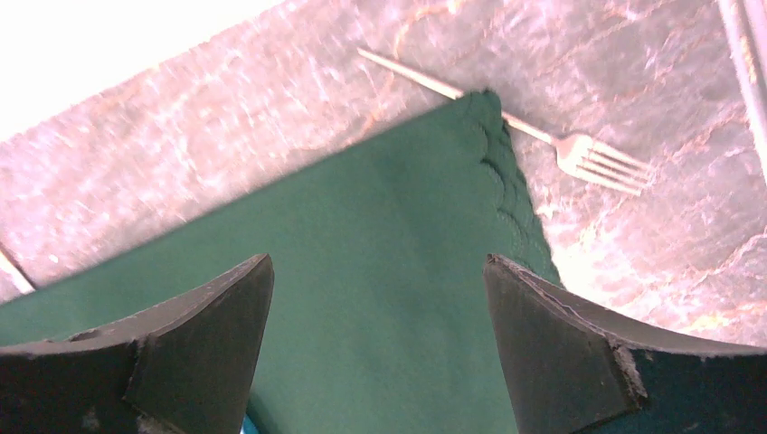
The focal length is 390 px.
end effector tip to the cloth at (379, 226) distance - 15.8 cm
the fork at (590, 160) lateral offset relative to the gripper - right: 14.4 cm
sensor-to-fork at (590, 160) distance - 26.5 cm
